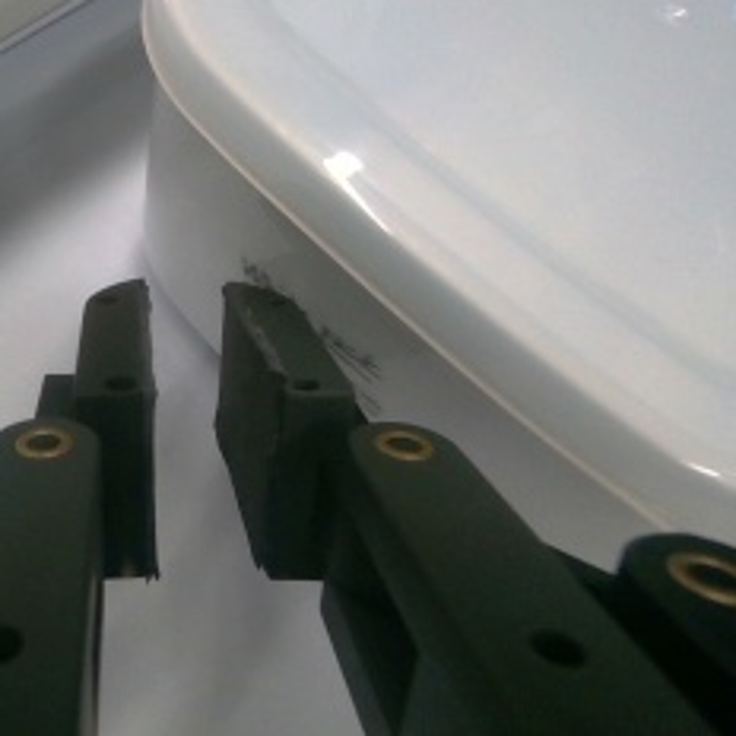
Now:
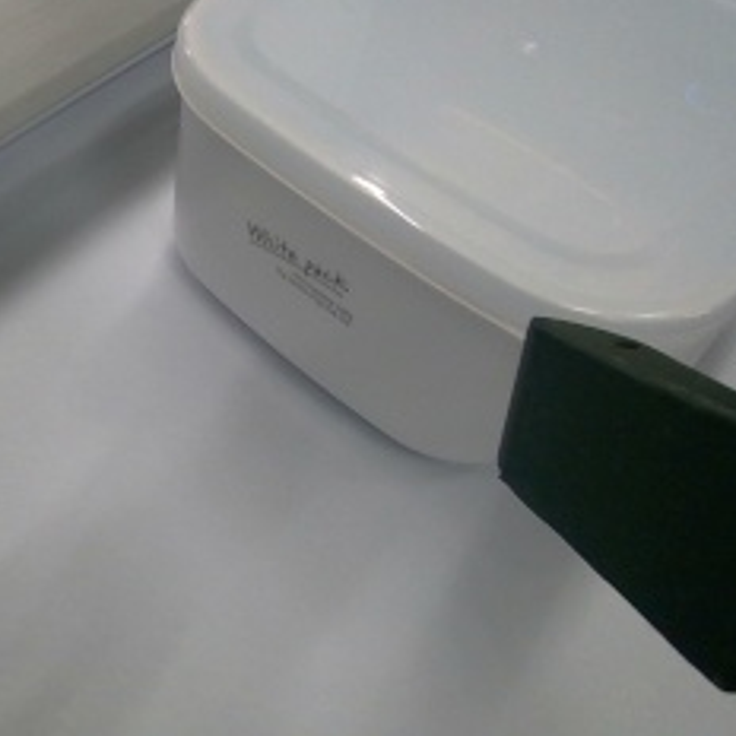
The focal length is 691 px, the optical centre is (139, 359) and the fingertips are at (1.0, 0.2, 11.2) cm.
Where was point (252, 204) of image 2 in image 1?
[248, 237]
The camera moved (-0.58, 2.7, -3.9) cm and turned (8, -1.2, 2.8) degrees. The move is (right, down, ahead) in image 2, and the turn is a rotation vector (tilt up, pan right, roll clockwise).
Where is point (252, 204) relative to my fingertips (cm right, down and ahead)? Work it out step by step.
In image 1: (248, 237)
Lens distortion: small
With the camera's turn undone = (248, 237) rotated by (-8, 1.2, -2.8) degrees = (257, 329)
Shift in y = 329 - 204 = 125 px
Pixels from centre = 329 - 359 = -30 px
Depth = (focal length * move down - pixels from centre * move ahead) / shift = (691 * 2.7 - (-30) * (-3.9)) / 125 = (1865.7 - 117) / 125 = 1748.7 / 125 = 14.0 cm
Right of the camera = (x - centre x) * depth / focal length = (252 - 139) * 14.0 / 691 = 2.3 cm
Down from the camera = (y - centre y) * depth / focal length = (204 - 359) * 14.0 / 691 = -3.1 cm
Offset = (right, down, depth) - fingertips = (2.3, -3.1, 14.0) - (1.0, 0.2, 11.2) = (1.3, -3.3, 2.8) cm
Between the fingers? no
